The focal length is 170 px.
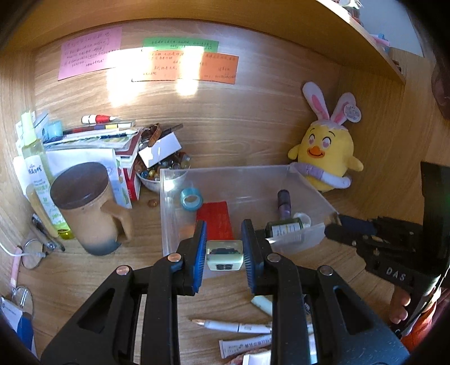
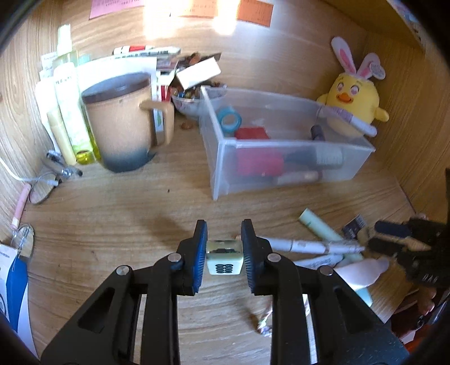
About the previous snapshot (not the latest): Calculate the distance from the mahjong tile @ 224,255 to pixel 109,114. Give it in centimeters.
34.0 cm.
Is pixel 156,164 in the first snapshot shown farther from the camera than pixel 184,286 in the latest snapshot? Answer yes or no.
Yes.
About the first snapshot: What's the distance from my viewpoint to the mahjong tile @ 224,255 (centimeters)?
10.6 cm.
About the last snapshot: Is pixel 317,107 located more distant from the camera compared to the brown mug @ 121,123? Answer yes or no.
Yes.
